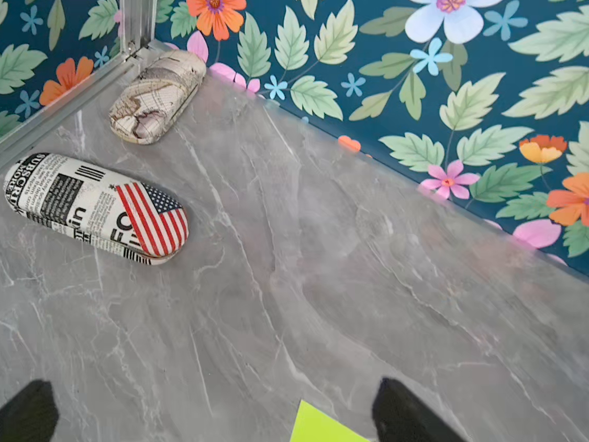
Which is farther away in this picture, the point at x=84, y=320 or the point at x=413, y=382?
the point at x=413, y=382
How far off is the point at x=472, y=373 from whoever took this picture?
0.385 metres
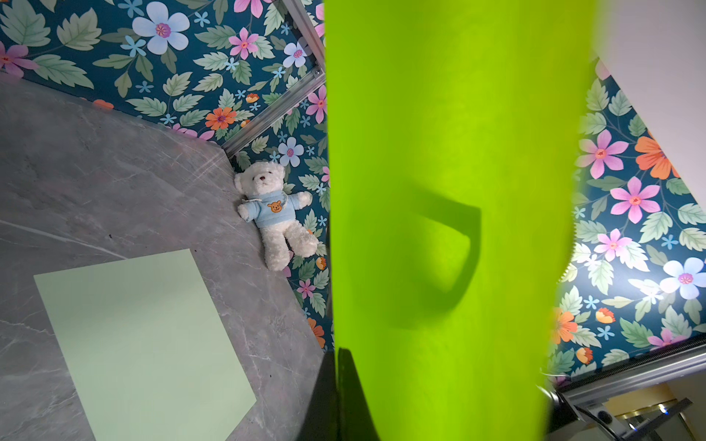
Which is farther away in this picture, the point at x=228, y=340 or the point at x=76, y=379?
the point at x=228, y=340
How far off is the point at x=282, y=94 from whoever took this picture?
0.752 metres
